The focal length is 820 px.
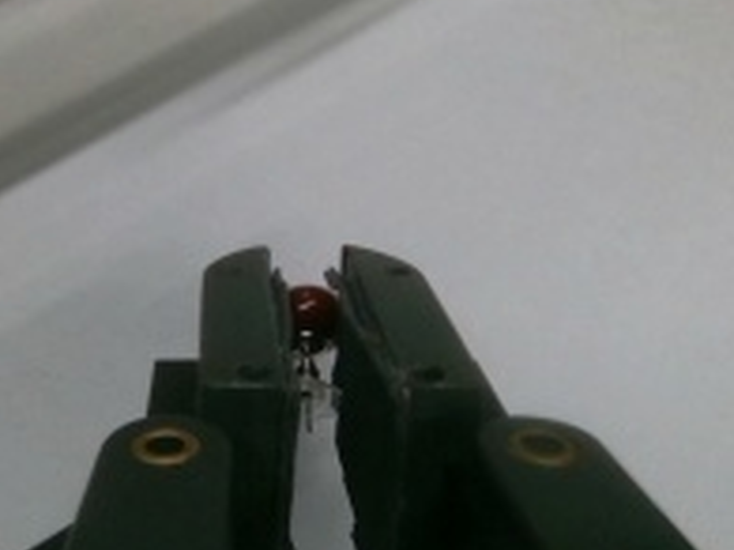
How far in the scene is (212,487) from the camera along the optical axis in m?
0.064

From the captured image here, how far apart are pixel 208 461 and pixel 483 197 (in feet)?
0.304

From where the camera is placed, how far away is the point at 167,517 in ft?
0.198

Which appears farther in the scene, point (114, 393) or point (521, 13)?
point (521, 13)

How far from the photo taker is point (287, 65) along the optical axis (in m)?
0.153

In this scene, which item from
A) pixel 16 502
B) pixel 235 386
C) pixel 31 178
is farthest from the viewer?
pixel 31 178

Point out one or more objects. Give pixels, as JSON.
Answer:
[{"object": "small red bead", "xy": [314, 310]}]

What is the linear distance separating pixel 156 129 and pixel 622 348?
0.283 ft

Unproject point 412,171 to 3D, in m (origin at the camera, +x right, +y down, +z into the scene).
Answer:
(0.007, -0.018, 0.148)

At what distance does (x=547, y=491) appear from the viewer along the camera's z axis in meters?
0.068

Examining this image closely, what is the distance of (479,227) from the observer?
0.146 m

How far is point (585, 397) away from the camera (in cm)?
13.6

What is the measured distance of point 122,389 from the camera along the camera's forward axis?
0.119m

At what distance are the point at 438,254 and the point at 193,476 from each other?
0.083 metres

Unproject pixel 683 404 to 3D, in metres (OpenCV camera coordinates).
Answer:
(0.049, 0.020, 0.139)

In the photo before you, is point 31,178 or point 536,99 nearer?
point 31,178

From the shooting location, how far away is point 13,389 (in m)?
0.115
